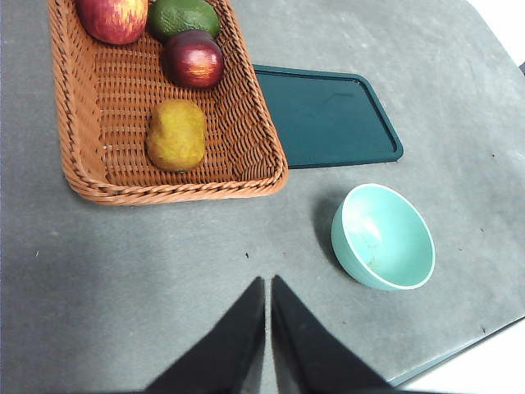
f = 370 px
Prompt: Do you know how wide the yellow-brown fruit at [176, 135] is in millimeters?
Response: roughly 52 mm

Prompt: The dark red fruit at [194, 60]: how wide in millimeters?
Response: roughly 67 mm

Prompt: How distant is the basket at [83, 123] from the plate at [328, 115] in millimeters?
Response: roughly 332 mm

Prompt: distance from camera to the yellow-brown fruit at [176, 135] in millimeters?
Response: roughly 336 mm

